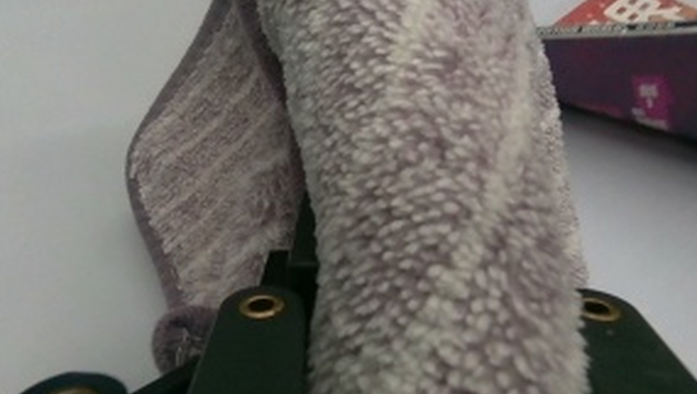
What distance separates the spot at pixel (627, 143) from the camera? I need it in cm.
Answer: The depth is 24.8 cm.
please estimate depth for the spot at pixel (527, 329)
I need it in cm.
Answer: It's 6.2 cm away.
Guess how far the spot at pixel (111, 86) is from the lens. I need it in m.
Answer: The camera is 0.244 m from the spot at pixel (111, 86).
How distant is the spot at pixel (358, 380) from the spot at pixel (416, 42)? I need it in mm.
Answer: Around 49 mm.
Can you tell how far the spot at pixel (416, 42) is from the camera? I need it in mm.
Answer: Close to 79 mm.
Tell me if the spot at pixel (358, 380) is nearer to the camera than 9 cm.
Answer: Yes
